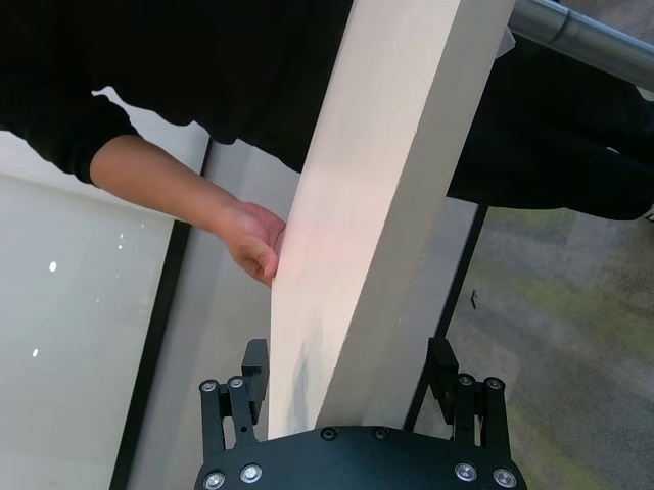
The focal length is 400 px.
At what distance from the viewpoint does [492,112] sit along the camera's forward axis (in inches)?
26.13

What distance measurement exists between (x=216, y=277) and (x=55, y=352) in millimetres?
560

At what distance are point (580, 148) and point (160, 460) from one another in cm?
155.7

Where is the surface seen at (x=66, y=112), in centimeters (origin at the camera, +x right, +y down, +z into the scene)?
(-33.0, -17.6, 51.3)

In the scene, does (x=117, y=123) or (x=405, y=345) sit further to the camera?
(x=405, y=345)

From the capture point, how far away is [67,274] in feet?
4.08

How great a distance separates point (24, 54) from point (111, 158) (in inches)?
6.34

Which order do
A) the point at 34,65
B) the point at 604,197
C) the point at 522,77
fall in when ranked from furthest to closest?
the point at 604,197, the point at 522,77, the point at 34,65

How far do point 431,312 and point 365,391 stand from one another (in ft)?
4.79

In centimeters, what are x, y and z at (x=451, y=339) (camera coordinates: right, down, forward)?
(47.3, 33.2, 146.9)

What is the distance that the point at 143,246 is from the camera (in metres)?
1.27

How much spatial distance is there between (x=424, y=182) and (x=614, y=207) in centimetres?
81.4

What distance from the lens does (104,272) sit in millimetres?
1264

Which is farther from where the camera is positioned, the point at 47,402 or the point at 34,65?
the point at 47,402

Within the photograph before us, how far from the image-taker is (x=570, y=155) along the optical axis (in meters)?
0.69

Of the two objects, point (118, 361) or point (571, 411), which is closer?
point (571, 411)

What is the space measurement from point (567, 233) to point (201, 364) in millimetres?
1205

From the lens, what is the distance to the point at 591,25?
29.9 centimetres

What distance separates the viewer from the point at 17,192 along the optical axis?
1.18m

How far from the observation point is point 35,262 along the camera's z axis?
1.22 m

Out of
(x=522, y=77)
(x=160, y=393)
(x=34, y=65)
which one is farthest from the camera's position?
(x=160, y=393)

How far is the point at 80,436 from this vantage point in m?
1.34

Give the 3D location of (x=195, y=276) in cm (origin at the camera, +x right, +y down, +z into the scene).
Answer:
(-41.8, 8.9, 132.4)
